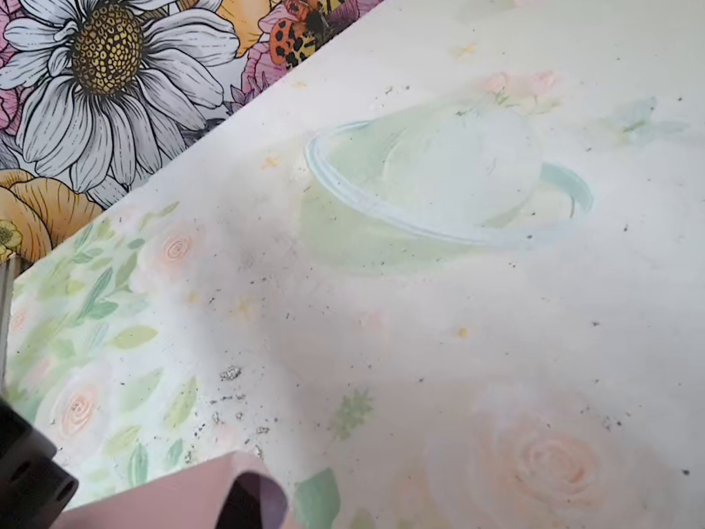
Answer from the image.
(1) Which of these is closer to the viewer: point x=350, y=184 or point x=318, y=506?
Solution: Point x=318, y=506 is closest.
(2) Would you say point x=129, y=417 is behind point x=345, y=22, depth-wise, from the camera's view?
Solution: nope
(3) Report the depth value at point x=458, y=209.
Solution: Approximately 36.9 centimeters.
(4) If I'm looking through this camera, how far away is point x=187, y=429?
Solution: Estimated at 32.2 centimeters.
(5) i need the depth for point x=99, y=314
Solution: 45.1 centimeters from the camera.
